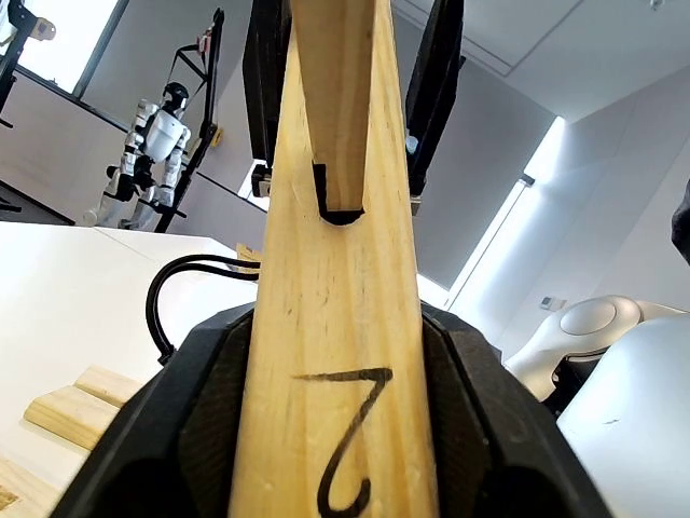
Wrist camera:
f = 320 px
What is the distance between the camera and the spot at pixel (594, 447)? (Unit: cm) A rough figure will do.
15 centimetres
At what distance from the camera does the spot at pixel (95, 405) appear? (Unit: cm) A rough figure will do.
28 centimetres
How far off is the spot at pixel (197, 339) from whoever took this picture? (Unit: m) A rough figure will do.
0.07 metres
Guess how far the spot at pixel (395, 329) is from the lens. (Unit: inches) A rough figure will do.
3 inches
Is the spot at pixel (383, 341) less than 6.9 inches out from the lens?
yes
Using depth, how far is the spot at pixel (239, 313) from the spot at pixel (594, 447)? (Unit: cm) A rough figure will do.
17 centimetres
